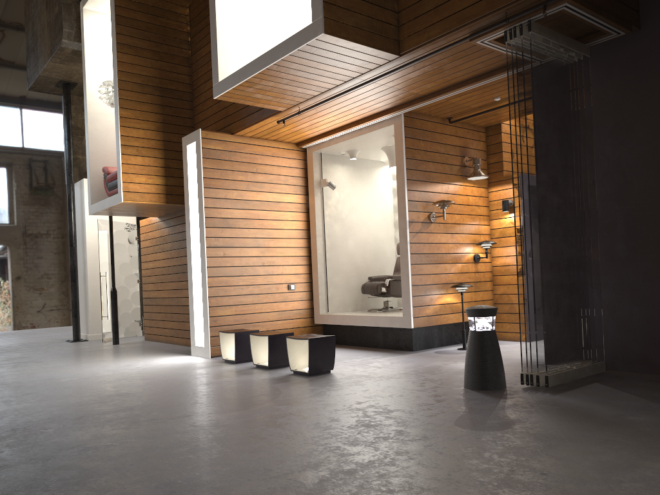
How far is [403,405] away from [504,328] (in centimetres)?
425

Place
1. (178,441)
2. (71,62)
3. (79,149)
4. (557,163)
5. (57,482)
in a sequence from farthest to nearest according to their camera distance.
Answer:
(79,149)
(71,62)
(557,163)
(178,441)
(57,482)

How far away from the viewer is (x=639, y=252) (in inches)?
202

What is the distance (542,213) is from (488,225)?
366cm

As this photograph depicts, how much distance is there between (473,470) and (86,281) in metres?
10.2

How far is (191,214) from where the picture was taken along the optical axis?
794cm

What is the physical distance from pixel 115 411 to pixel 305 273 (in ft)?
14.8

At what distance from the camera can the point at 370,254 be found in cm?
929

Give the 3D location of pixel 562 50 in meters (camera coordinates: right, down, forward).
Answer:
(2.01, -1.94, 4.91)

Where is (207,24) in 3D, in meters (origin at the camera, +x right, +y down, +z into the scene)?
(-1.80, -3.71, 8.44)

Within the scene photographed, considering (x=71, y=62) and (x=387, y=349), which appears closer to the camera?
(x=387, y=349)

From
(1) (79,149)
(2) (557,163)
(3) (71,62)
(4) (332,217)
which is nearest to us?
(2) (557,163)

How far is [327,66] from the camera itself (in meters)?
5.59

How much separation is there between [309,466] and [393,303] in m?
6.73

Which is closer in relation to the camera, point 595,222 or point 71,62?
point 595,222

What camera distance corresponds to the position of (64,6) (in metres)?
9.37

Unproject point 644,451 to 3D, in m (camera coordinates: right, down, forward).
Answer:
(1.64, 0.91, 2.97)

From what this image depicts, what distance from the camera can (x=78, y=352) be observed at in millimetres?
9089

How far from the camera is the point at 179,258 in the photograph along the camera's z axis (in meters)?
9.45

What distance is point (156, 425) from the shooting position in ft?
13.2

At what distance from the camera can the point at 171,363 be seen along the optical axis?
732cm

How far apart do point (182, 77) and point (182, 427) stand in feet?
21.3

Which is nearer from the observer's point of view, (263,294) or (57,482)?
(57,482)
